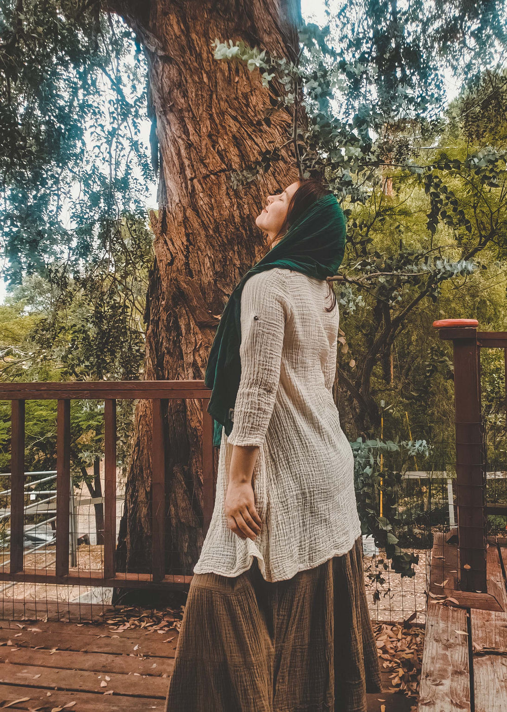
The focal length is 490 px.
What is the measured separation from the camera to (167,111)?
3.16 meters

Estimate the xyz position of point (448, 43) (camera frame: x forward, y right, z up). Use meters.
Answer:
(5.01, 1.97, 3.16)

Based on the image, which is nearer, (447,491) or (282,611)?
(282,611)

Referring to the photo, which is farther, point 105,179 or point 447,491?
point 447,491

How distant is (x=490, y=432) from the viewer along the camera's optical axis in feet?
23.0

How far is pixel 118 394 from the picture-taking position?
98.3 inches

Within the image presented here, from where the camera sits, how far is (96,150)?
5230mm

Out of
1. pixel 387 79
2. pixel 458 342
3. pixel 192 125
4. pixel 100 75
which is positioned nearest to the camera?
pixel 458 342

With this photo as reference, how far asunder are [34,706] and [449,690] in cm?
144

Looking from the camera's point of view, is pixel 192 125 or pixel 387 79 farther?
pixel 387 79

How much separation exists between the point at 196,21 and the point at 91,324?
2768 millimetres

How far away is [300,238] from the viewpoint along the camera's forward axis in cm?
130

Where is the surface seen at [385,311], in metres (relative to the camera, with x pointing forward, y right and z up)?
(7.01, 1.87, 0.63)

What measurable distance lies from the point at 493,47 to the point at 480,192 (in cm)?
243

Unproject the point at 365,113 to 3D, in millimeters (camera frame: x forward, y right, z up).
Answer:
(2023, 457, 992)

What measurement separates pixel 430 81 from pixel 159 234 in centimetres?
364

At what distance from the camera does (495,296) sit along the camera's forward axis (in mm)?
8234

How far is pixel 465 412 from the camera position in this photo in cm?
219

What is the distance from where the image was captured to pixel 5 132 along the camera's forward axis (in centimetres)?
467

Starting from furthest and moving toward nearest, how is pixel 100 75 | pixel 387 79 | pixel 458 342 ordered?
pixel 100 75 > pixel 387 79 > pixel 458 342

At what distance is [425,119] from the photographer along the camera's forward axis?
169 inches

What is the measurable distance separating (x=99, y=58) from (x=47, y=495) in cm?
697

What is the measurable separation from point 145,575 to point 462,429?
5.66ft
